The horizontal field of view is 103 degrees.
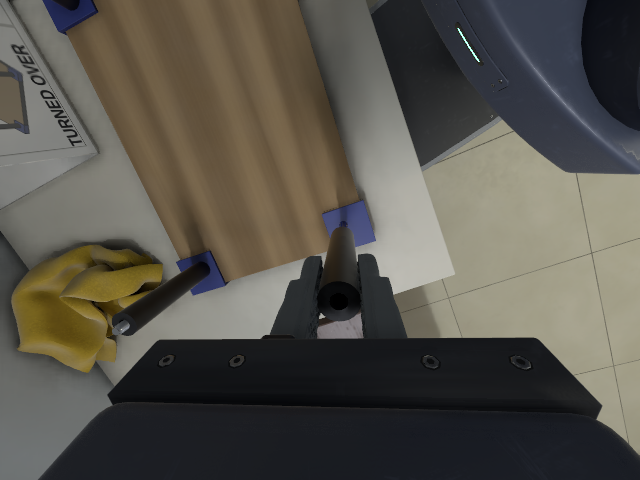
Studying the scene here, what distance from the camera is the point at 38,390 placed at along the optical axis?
1.122 ft

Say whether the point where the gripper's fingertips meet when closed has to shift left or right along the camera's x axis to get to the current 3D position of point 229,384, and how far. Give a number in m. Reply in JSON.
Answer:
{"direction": "left", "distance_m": 0.035}

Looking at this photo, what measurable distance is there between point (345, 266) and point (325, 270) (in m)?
0.012

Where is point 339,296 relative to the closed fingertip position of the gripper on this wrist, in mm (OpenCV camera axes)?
(-2, 13, -22)

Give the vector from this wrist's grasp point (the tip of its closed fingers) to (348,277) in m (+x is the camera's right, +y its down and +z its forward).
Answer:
(0.001, 0.001, -0.033)

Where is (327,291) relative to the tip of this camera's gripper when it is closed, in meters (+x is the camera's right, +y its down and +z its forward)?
(-0.009, 0.007, -0.038)

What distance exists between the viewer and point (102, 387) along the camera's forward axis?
0.410m

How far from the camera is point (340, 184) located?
0.936 feet

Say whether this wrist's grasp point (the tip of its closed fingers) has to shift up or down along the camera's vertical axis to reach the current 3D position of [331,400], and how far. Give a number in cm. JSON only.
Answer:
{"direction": "down", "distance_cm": 1.7}

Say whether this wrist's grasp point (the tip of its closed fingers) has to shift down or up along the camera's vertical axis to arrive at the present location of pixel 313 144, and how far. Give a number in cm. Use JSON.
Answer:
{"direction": "up", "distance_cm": 12.2}

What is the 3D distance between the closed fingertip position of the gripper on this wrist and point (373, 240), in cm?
14.2

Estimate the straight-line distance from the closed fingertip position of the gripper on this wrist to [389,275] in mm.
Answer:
182

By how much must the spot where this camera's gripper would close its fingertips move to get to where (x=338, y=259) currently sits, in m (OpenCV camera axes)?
(-0.002, -0.007, -0.011)

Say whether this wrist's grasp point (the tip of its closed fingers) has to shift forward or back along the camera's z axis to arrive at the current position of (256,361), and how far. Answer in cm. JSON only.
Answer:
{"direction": "back", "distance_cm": 9.4}

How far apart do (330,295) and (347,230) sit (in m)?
0.109

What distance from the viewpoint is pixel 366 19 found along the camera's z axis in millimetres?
255

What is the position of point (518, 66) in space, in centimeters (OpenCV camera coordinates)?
(15.7, -13.8, 20.3)

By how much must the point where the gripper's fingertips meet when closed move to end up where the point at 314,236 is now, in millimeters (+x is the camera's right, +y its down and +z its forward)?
(-20, -22, 142)

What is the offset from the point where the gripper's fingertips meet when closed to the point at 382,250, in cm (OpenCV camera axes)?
(6.5, -0.5, 15.5)
